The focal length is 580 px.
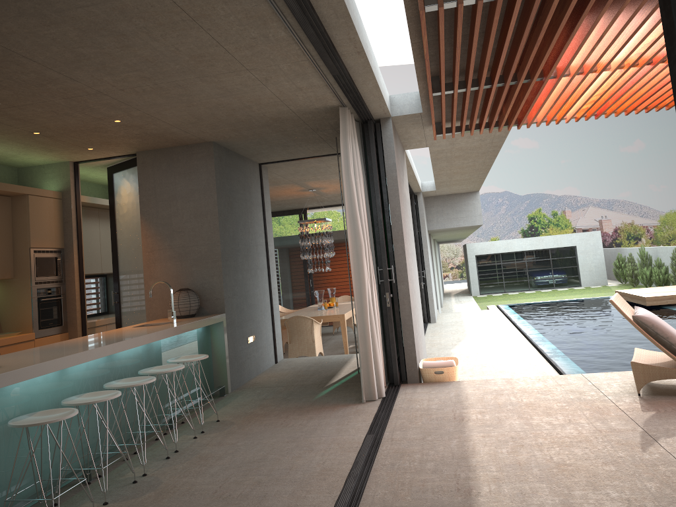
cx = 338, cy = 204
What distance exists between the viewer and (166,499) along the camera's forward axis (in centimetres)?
362

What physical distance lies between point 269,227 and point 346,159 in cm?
328

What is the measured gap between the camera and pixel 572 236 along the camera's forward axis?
3023 centimetres

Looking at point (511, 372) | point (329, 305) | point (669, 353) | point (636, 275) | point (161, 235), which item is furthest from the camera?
point (636, 275)

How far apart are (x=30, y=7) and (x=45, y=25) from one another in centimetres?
24

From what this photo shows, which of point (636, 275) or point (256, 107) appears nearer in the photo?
point (256, 107)

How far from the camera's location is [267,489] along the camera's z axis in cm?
363

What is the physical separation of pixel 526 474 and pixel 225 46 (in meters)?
3.42

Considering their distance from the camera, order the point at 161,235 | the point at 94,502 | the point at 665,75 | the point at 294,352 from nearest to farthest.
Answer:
1. the point at 94,502
2. the point at 665,75
3. the point at 161,235
4. the point at 294,352

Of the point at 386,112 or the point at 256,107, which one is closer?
the point at 256,107

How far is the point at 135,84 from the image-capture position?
4744mm

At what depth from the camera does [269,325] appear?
8.38 meters

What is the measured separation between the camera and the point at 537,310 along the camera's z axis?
15040mm

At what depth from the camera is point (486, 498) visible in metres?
3.24

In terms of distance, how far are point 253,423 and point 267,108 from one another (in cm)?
298

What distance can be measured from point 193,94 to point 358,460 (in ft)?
10.8

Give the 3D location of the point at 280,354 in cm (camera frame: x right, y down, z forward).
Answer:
(-86, 225, 873)

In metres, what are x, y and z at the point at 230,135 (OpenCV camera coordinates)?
(-1.25, -0.81, 6.78)

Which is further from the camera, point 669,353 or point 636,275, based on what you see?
point 636,275

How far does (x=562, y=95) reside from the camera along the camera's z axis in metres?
5.99

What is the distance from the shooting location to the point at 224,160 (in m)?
7.32

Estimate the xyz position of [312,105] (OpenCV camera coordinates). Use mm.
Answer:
(-255, -997, 5863)

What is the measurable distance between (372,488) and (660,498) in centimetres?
156
